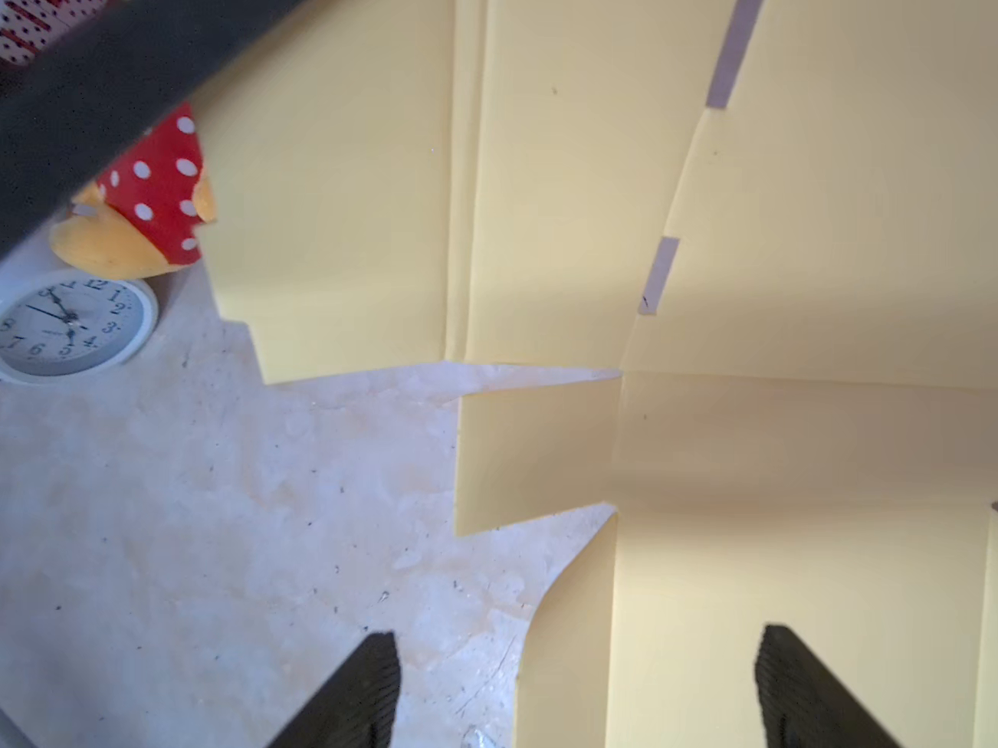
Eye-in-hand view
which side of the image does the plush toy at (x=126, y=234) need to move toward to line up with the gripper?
Right
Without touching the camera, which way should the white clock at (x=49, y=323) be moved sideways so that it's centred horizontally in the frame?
Right
